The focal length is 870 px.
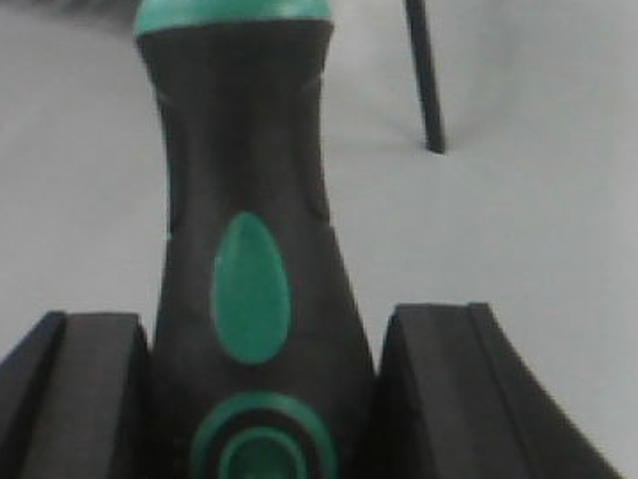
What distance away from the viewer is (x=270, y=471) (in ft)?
0.341

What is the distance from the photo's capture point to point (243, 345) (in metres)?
0.104

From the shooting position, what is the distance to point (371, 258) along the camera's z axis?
165.4 cm

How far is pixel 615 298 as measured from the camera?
1.645m

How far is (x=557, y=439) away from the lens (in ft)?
0.303

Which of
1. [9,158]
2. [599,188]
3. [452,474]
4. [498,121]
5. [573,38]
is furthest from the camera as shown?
[573,38]

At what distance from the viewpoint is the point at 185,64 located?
4.20 inches

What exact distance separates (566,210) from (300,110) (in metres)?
1.773

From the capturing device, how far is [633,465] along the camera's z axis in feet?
4.472

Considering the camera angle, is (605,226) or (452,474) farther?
(605,226)

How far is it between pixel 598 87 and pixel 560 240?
59.0 centimetres

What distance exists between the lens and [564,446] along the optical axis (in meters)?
0.091

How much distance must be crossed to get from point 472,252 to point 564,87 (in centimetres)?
66.6

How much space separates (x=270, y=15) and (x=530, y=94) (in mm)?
2085

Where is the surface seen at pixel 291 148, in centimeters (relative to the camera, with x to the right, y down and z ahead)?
(-0.3, -1.2, 11.1)

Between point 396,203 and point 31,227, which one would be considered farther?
point 396,203

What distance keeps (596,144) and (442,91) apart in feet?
1.190

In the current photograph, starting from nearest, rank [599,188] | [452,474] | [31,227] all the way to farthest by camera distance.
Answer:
[452,474]
[31,227]
[599,188]

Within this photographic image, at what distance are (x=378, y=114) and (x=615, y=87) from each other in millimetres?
617

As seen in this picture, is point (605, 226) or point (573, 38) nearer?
point (605, 226)

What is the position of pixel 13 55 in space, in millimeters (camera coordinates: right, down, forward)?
(-722, -431, 2005)

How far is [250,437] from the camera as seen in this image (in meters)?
0.103

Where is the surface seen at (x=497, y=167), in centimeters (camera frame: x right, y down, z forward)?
(37.8, -15.4, 188.6)
